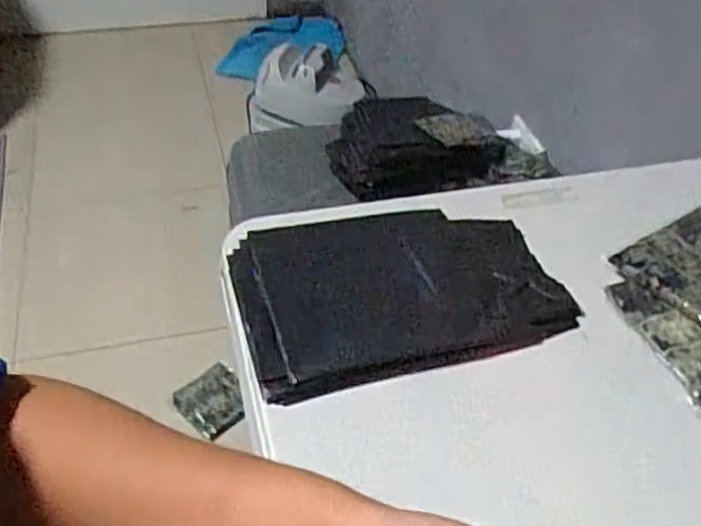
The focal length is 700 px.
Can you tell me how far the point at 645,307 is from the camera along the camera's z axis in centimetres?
54.2

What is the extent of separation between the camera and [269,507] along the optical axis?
35.0 cm

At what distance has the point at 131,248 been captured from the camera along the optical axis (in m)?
1.965

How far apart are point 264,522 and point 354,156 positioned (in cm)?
98.1

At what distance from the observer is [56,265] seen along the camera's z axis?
1905 millimetres

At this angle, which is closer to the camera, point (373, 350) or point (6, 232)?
point (373, 350)

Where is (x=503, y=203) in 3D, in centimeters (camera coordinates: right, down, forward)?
(14.1, -5.6, 64.9)

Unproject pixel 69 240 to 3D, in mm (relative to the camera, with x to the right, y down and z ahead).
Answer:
(-776, -63, 1937)

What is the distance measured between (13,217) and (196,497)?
176.1cm

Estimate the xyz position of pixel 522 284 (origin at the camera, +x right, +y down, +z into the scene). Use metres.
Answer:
(0.138, 0.017, 0.563)

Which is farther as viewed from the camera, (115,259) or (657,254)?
(115,259)

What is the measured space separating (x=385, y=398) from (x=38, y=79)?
2.156 m

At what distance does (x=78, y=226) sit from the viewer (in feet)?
6.402

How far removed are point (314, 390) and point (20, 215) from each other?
168.7 centimetres

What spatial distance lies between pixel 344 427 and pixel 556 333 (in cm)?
17.9

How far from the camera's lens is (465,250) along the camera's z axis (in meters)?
0.588

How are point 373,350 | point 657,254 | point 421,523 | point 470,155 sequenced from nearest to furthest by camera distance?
point 421,523
point 373,350
point 657,254
point 470,155

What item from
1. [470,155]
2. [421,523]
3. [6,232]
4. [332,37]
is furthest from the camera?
[332,37]

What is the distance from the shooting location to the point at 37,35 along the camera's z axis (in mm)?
2391

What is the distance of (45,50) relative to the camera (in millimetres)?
2308

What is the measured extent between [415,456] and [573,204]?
0.955ft

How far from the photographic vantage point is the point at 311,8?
2.466m
